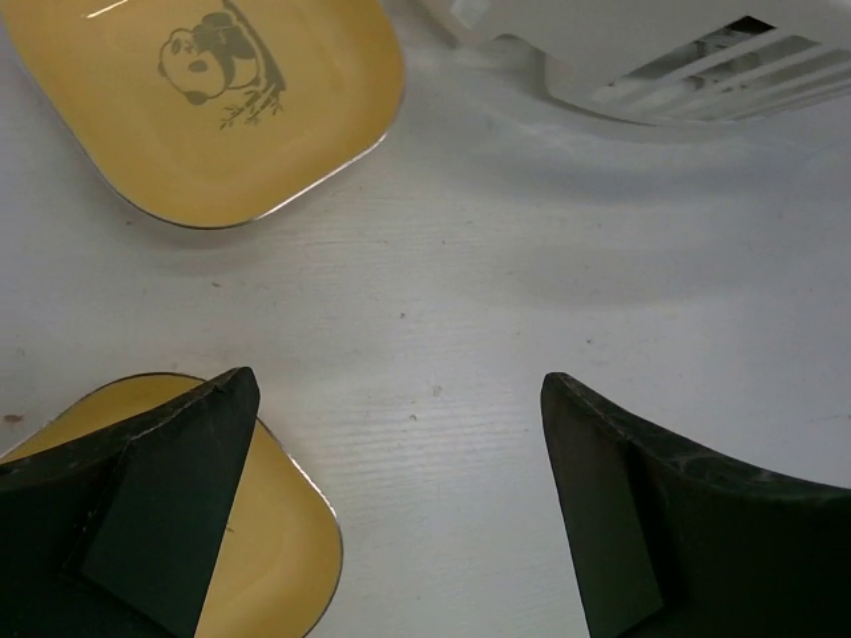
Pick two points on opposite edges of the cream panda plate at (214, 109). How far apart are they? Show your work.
Real size ~ 14.1 cm
Opposite edges: (61, 114), (394, 114)
Apparent size = 394 - 61 = 333 px
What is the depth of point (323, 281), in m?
0.27
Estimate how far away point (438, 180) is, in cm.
28.2
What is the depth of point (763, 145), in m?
0.34
